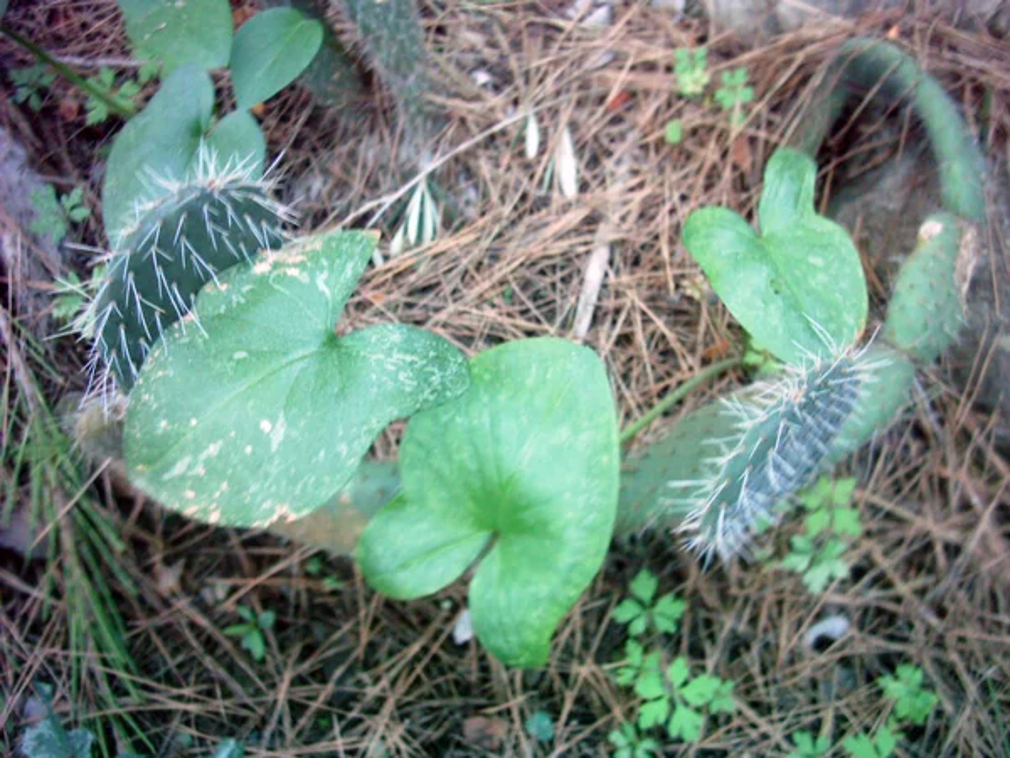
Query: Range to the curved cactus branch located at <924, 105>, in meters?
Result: Approx. 0.554 m
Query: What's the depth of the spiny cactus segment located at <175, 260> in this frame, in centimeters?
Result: Approx. 42.4 cm
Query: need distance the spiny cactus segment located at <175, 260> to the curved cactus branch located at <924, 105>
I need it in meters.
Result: Approx. 0.382 m
